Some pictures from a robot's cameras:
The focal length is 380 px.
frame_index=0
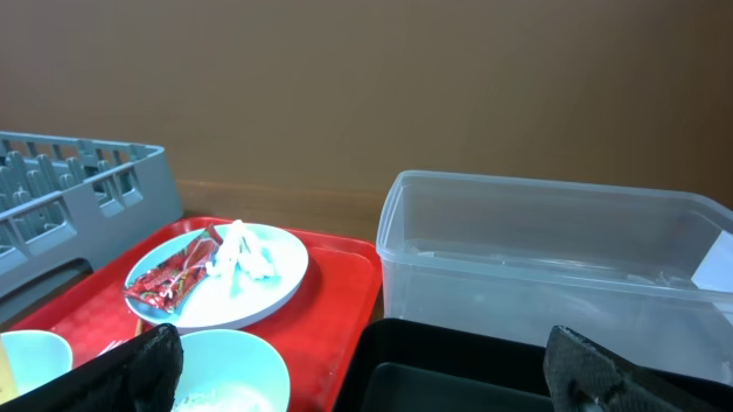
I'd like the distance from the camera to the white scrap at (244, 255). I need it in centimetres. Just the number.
42.8
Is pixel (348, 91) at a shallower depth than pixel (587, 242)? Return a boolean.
False
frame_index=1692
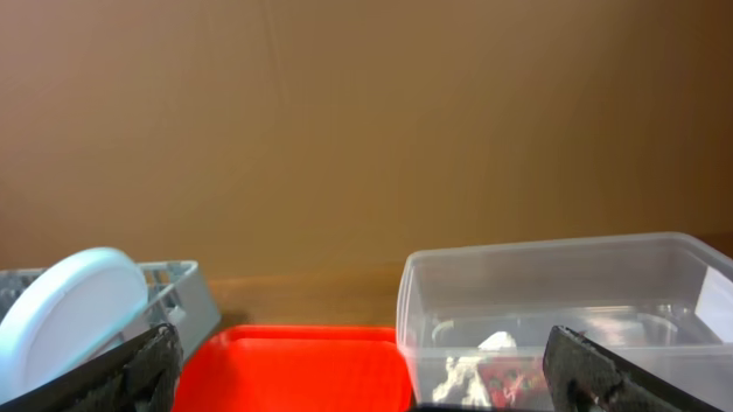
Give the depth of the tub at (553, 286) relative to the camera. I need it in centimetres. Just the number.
46.3
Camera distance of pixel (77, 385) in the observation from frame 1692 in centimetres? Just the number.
6.2
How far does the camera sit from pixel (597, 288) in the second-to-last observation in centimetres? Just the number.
25.5
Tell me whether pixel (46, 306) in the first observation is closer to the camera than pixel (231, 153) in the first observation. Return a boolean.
True
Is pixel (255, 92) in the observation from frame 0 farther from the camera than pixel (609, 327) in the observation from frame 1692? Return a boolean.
True
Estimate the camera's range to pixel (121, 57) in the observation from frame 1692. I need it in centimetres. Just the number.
60.0
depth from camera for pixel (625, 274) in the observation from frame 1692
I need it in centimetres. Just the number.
44.1
